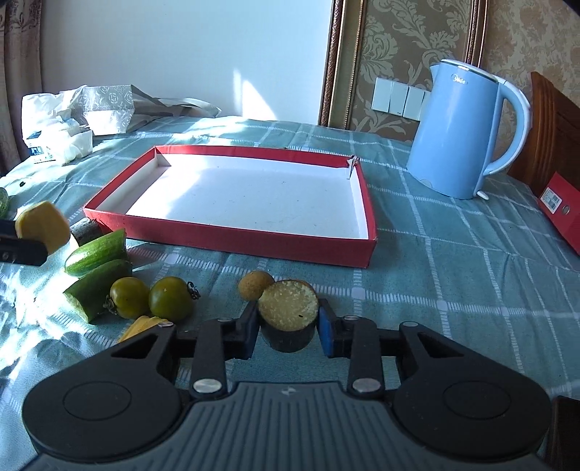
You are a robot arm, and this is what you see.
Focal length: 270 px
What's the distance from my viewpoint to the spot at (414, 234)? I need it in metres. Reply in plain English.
Relative to the camera, the spot at (414, 234) sits at a depth of 0.306 metres.
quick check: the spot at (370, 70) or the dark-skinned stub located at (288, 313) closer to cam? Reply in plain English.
Between the spot at (370, 70) and the dark-skinned stub located at (288, 313), the one more in the foreground is the dark-skinned stub located at (288, 313).
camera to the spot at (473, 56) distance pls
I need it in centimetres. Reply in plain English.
The distance from the camera to the spot at (473, 56) is 45.6 centimetres.
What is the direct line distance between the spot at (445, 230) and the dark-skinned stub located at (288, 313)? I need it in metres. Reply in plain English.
The distance of the spot at (445, 230) from the dark-skinned stub located at (288, 313) is about 0.293 metres.
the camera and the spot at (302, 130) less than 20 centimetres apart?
No
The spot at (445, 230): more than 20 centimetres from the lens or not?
Yes
